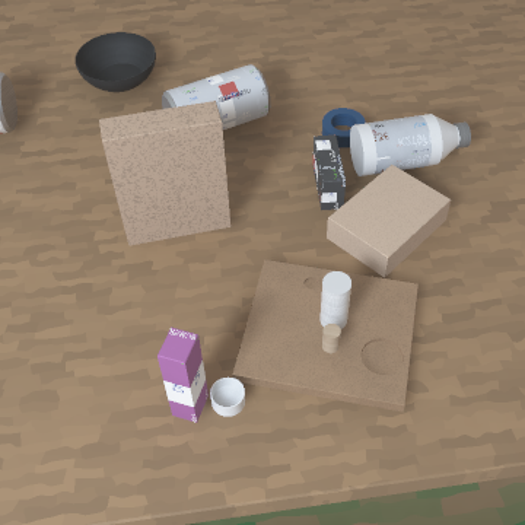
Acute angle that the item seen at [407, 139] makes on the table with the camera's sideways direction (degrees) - 11 degrees
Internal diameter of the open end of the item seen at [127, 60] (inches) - 4.1 in
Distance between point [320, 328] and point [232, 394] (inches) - 4.3 in
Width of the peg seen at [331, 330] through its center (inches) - 0.7 in
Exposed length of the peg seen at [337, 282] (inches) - 2.4 in
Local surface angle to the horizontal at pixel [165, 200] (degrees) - 90 degrees
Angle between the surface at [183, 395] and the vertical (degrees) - 0 degrees
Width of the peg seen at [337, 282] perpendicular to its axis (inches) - 1.1 in
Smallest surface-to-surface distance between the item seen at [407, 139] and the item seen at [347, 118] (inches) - 0.4 in
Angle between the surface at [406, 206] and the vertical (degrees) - 90 degrees
